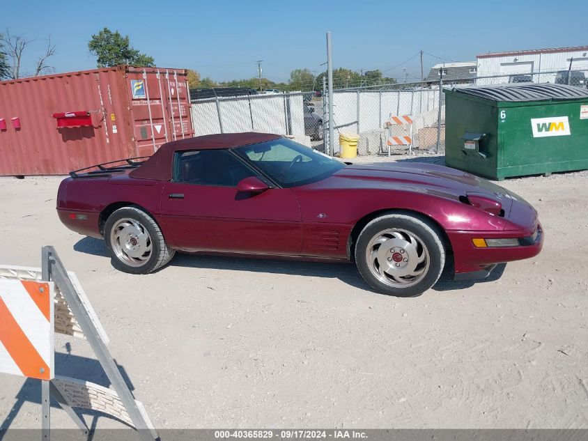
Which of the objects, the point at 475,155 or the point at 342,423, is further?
the point at 475,155

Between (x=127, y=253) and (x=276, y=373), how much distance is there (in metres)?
2.56

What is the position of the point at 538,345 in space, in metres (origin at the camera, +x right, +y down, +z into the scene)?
(1.56, 0.80, 3.18)

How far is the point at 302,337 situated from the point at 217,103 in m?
13.3

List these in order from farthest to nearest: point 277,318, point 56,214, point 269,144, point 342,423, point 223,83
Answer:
1. point 223,83
2. point 56,214
3. point 269,144
4. point 277,318
5. point 342,423

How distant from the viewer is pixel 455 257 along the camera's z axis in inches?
151

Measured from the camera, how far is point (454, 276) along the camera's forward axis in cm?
395

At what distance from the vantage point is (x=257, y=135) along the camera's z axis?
208 inches

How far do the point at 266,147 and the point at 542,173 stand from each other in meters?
6.01

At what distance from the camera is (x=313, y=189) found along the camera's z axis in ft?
14.1

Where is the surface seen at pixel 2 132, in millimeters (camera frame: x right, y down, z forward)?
(-7786, -2344, 13357)

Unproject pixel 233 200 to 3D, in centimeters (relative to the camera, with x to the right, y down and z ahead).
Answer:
(-54, -17, 448)

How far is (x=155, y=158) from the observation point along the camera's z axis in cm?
496

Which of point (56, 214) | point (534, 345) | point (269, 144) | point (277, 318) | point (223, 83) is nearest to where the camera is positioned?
point (534, 345)

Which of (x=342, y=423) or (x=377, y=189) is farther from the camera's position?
(x=377, y=189)

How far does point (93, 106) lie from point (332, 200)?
9.52m

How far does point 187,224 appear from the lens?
4.68 meters

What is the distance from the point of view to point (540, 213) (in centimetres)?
636

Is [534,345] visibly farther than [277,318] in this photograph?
No

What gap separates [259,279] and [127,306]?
3.93 ft

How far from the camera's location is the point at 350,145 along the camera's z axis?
12.8 m

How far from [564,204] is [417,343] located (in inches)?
179

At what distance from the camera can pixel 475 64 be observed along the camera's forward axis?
45677 millimetres
